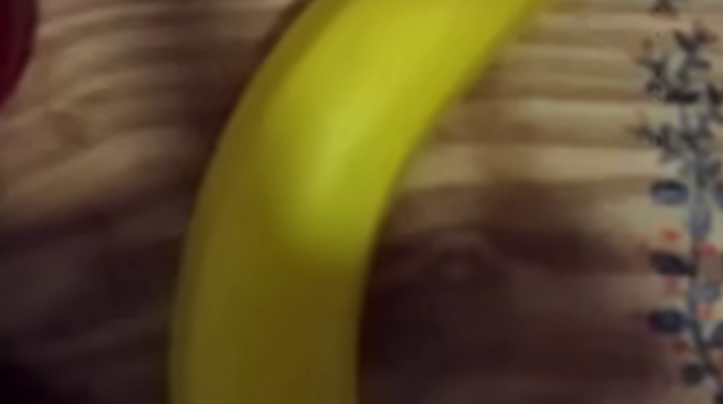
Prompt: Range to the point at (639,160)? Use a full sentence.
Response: The camera's distance to the point at (639,160) comes out to 19.0 cm.

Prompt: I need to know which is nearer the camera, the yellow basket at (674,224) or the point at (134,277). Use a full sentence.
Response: I can't tell, because I don't see any yellow basket.

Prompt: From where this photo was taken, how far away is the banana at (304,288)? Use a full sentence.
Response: Measured from the camera, the banana at (304,288) is 16.0 cm away.

